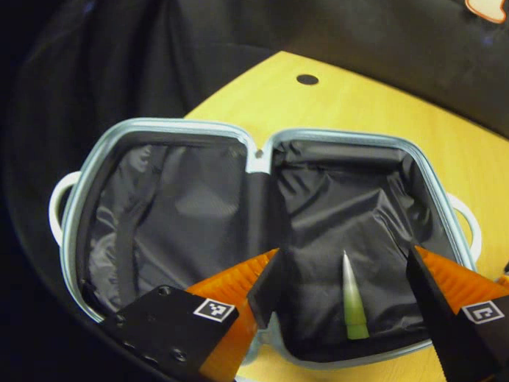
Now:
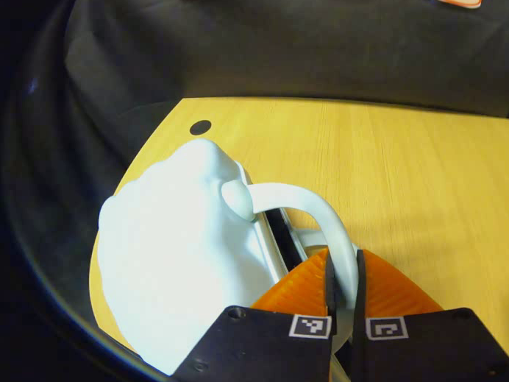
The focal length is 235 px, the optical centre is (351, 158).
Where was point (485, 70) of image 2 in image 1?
out of view
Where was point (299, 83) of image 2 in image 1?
[406, 76]
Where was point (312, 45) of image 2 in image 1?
[433, 49]
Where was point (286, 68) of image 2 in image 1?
[402, 60]
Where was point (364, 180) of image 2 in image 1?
[450, 166]
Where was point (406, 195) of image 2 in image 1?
[478, 186]
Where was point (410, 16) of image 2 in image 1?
out of view
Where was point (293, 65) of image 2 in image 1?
[410, 59]
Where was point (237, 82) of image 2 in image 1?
[351, 55]
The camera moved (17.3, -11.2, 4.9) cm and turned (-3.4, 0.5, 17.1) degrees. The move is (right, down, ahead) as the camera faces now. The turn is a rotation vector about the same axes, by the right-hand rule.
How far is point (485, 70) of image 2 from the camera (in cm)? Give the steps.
In image 1: out of view, so can't triangulate
Depth by eye ≈ 47.1 cm
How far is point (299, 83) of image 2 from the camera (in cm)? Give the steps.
In image 1: (406, 76)
Lens distortion: too large to triangulate
Depth by eye ≈ 50.4 cm
